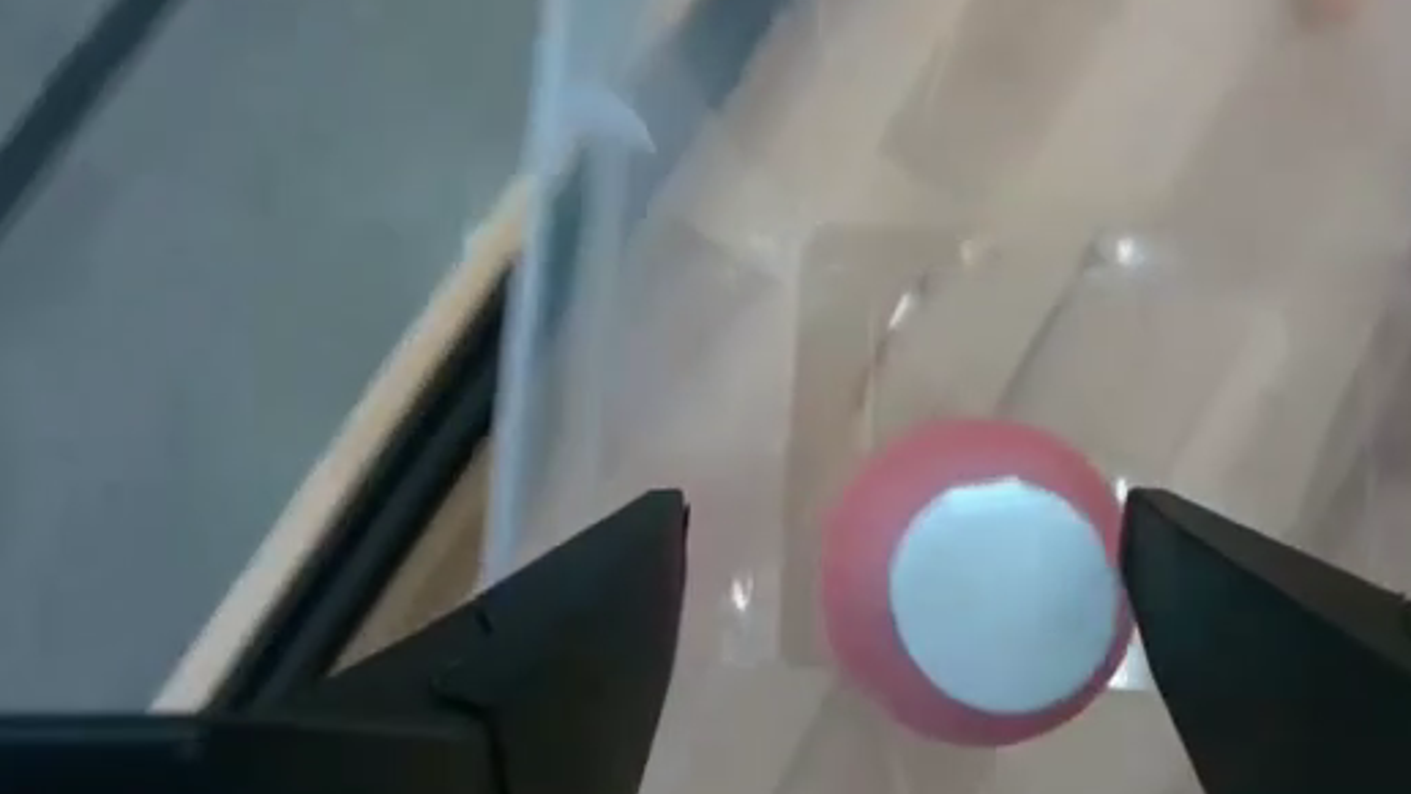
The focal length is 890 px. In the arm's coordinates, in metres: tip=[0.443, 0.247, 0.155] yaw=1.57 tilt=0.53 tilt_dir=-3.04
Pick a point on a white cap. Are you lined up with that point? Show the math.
White cap: at (1000, 568)
Where the gripper would land: (911, 522)
Gap right in the image: about 0.011 m
Gap up in the image: about -0.006 m
Image right, in the arm's axes = (cos(yaw), sin(yaw)) = (cos(1.57), sin(1.57)) = (0.001, 1.000)
Image up, in the arm's axes = (-sin(yaw), cos(yaw)) = (-1.000, 0.001)
Move = gap right * image right + gap up * image up = 0.011 * (0.001, 1.000) + (-0.006) * (-1.000, 0.001) = (0.006, 0.011) m
Target = tip + move = (0.443, 0.247) + (0.006, 0.011) = (0.449, 0.258) m
Distance to move = sqrt(0.006^2 + 0.011^2) = 0.013 m
Lined up (within 0.02 m)? 0.013 < 0.02, so yes
